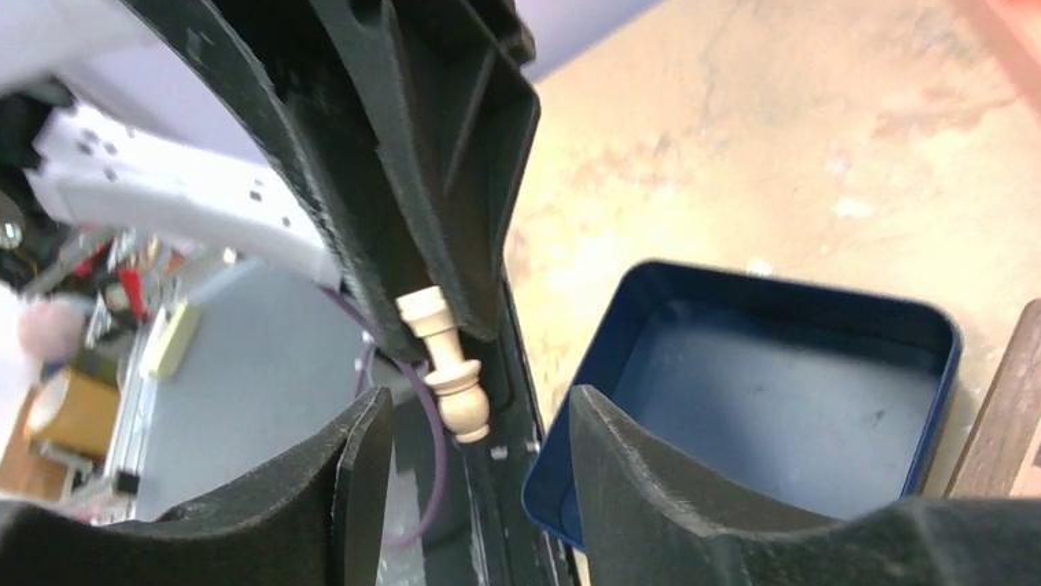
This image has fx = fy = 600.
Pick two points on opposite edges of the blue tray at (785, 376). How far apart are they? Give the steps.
True size ≈ 18.5 cm
Edges: (599, 330), (938, 427)
Size in the image = √((938 - 599)² + (427 - 330)²) = 353 px
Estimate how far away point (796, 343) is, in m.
0.365
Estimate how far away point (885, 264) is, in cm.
36.0
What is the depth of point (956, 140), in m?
0.369
